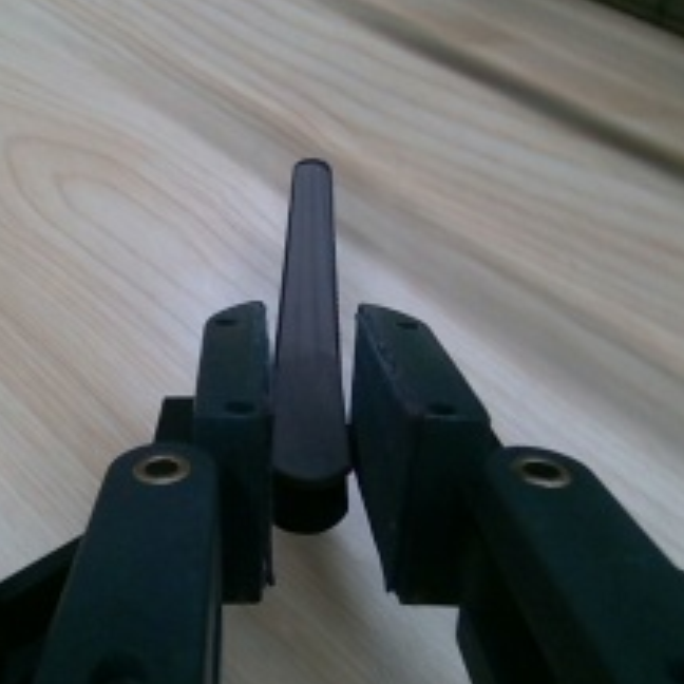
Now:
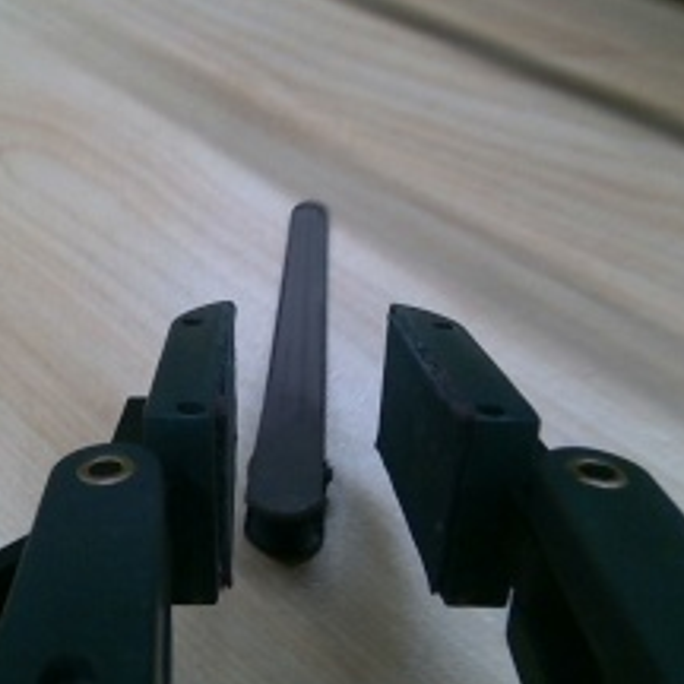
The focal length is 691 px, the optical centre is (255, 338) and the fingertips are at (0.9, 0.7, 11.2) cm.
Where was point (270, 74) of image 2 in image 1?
[332, 117]
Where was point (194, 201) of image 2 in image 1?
[254, 243]
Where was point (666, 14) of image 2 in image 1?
out of view
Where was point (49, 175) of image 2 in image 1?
[108, 209]
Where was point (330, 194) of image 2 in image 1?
[393, 245]
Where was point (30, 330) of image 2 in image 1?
[88, 369]
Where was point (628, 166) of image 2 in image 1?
out of view
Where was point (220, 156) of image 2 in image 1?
[278, 198]
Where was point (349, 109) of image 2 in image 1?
[411, 158]
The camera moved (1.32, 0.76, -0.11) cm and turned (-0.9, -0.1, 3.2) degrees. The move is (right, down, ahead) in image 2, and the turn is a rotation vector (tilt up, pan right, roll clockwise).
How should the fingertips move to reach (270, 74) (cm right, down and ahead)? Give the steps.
In image 1: (332, 117)
Lens distortion: small
With the camera's turn undone = (332, 117) rotated by (0.9, 0.1, -3.2) degrees = (321, 101)
Shift in x = 321 − 270 = 51 px
Pixels from centre = 321 − 255 = 66 px
Depth = (focal length × move right − pixels from centre × move ahead) ÷ shift = (691 × 1.32 − 66 × (-0.11)) ÷ 51 = (912.12 − (-7.26)) ÷ 51 = 919.38 ÷ 51 = 18.0 cm
Right of the camera = (x − centre x) × depth ÷ focal length = (270 − 255) × 18.0 ÷ 691 = 0.4 cm
Down from the camera = (y − centre y) × depth ÷ focal length = (74 − 338) × 18.0 ÷ 691 = -6.9 cm
From the fingertips = (right, down, depth) − fingertips = (0.4, -6.9, 18.0) − (0.9, 0.7, 11.2) = (-0.5, -7.6, 6.8) cm
Between the fingers? no
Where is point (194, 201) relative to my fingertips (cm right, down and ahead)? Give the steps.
In image 1: (254, 243)
Lens distortion: small
With the camera's turn undone = (254, 243) rotated by (0.9, 0.1, -3.2) degrees = (250, 232)
Shift in x = 250 − 194 = 56 px
Pixels from centre = 250 − 255 = -5 px
Depth = (focal length × move right − pixels from centre × move ahead) ÷ shift = (691 × 1.32 − (-5) × (-0.11)) ÷ 56 = (912.12 − 0.55) ÷ 56 = 911.57 ÷ 56 = 16.3 cm
Right of the camera = (x − centre x) × depth ÷ focal length = (194 − 255) × 16.3 ÷ 691 = -1.4 cm
Down from the camera = (y − centre y) × depth ÷ focal length = (201 − 338) × 16.3 ÷ 691 = -3.2 cm
From the fingertips = (right, down, depth) − fingertips = (-1.4, -3.2, 16.3) − (0.9, 0.7, 11.2) = (-2.3, -3.9, 5.1) cm
Between the fingers? no
